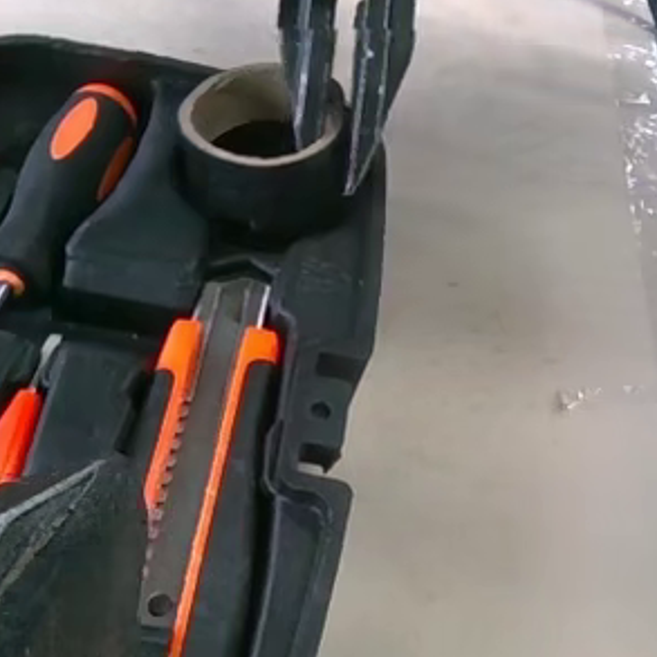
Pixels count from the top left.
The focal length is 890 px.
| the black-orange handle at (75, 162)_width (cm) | 2.2 |
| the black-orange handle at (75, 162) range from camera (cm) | 23.9 |
